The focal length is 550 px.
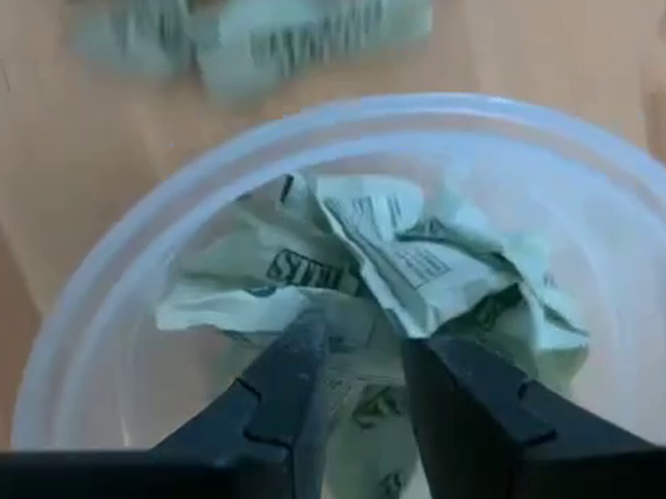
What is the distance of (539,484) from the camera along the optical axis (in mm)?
56

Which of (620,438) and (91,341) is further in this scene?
(91,341)

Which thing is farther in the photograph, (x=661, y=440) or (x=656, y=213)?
(x=661, y=440)

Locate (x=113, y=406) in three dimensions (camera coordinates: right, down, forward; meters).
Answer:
(-0.066, 0.047, 0.166)

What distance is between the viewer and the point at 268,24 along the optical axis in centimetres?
12.8

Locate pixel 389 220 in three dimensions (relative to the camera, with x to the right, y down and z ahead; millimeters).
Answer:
(13, -7, 130)

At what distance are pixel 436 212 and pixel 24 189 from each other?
10.7 centimetres

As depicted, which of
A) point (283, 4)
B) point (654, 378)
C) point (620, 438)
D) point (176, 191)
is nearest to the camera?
point (620, 438)

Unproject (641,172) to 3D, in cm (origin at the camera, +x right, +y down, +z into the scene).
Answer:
(8.8, -2.2, 15.9)

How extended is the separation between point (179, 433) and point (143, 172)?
0.10m

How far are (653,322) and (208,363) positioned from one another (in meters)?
0.14

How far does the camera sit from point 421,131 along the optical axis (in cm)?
15.1

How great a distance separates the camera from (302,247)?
0.13m

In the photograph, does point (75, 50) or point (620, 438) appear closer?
point (620, 438)

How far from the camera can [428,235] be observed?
130 millimetres

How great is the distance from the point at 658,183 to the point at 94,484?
169 millimetres

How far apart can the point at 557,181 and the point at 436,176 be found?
3.6cm

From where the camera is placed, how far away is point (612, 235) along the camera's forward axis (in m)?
0.17

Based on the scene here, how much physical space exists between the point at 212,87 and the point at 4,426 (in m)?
0.12

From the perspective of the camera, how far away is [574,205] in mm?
163

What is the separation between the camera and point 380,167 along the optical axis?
15.5 centimetres

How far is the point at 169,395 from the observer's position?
6.59 inches

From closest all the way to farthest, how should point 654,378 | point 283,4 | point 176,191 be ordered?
point 283,4 < point 176,191 < point 654,378
